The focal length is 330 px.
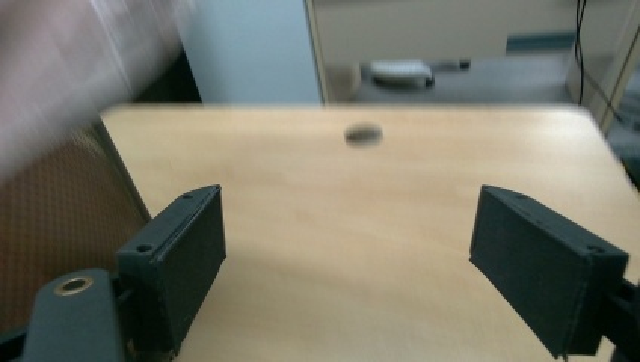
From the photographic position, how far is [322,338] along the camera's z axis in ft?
0.719

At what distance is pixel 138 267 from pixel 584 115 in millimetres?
470

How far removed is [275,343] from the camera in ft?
0.728

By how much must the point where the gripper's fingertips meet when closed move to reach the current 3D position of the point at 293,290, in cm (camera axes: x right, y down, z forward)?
(-2.9, 7.8, 14.1)

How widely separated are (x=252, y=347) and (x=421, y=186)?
0.209 m

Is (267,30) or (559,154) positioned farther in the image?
(267,30)

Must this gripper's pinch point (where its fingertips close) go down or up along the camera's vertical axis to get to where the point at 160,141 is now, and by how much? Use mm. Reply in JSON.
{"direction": "up", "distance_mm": 68}

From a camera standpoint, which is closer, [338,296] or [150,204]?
[338,296]

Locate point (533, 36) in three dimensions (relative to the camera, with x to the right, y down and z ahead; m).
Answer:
(0.781, -0.525, 1.187)

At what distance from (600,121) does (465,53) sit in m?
0.565

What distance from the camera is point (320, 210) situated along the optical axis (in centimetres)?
32.0

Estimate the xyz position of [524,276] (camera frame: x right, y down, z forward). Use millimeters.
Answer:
(50, 23, 79)

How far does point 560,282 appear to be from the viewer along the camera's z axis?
0.069 meters

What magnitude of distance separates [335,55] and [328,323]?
1.486m

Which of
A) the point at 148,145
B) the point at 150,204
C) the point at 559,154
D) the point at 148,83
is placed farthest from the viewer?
the point at 148,83

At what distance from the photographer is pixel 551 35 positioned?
1163mm

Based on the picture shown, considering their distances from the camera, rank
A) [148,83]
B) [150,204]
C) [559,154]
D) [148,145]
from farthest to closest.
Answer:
[148,83] > [148,145] > [150,204] > [559,154]

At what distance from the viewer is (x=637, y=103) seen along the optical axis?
126.1 cm

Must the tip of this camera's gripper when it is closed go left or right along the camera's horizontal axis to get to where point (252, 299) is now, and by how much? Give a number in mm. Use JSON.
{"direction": "left", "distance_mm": 60}

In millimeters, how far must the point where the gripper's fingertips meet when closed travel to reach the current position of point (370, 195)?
217

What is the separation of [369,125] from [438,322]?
0.277 metres

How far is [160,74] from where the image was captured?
5.008 ft

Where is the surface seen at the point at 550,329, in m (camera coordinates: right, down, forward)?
(0.051, 0.033, 0.072)

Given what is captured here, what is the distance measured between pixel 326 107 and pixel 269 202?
22.2 cm

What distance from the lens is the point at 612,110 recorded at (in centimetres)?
120.4

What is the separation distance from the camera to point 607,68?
1154 mm
